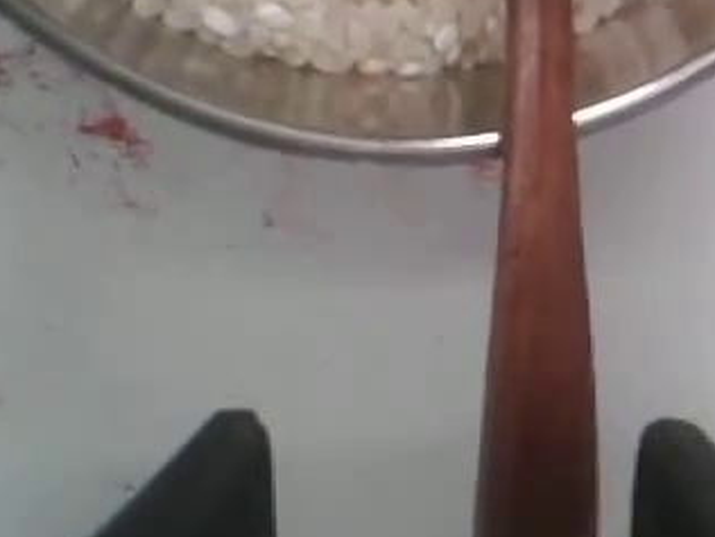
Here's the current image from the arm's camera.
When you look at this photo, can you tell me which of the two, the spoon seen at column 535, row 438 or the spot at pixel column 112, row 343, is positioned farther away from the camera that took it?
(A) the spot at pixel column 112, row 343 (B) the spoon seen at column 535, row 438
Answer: A
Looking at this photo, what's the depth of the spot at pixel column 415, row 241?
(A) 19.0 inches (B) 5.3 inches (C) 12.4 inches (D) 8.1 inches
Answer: D
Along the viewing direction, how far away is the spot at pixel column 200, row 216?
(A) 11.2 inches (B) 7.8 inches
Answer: B
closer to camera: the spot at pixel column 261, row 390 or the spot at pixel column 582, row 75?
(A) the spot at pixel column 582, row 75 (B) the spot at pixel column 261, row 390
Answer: A
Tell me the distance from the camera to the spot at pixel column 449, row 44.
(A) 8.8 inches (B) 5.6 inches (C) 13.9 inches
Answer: B
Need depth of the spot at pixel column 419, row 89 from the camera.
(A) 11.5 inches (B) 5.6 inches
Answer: B
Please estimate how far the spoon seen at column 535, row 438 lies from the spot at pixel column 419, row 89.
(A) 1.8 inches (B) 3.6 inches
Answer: A
